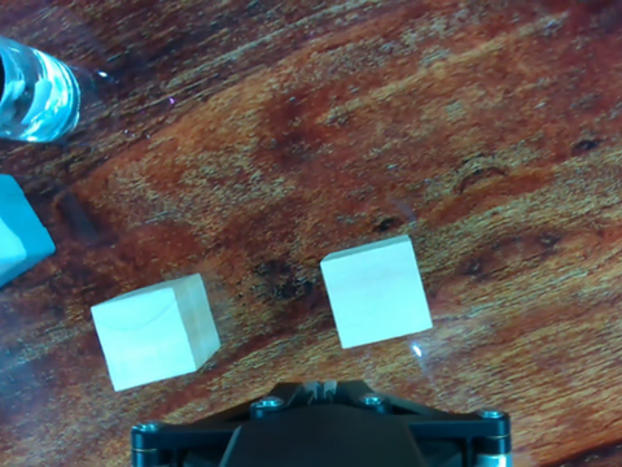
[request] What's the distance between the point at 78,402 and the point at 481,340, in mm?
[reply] 313mm.
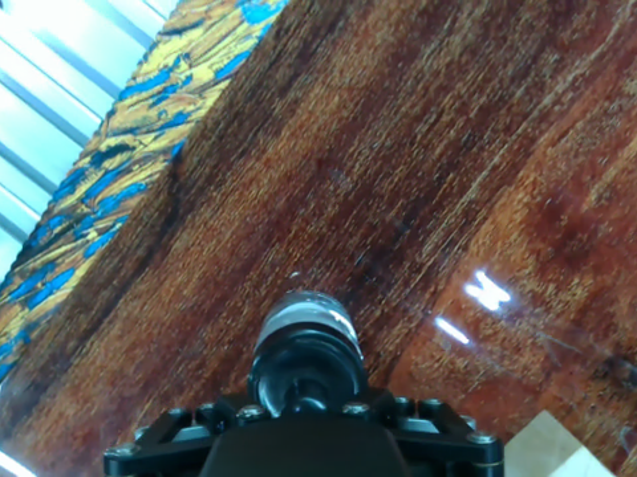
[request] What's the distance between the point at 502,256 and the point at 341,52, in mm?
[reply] 176mm.
